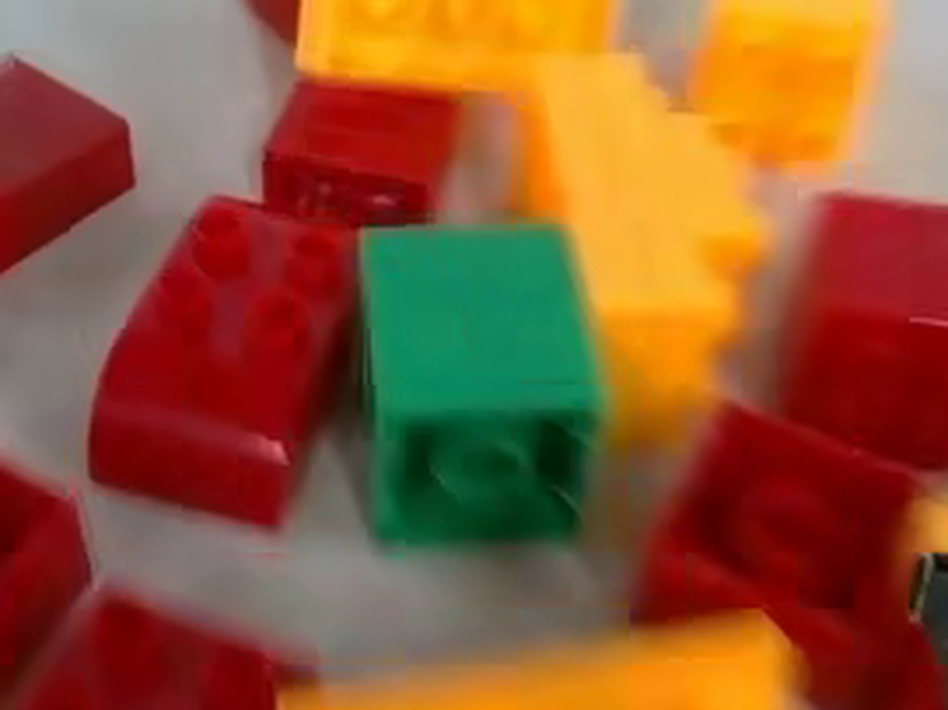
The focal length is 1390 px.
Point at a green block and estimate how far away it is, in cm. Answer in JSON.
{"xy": [487, 407], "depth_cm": 16.8}
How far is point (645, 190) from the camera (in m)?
0.199
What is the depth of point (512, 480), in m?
0.178
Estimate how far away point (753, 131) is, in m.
0.232
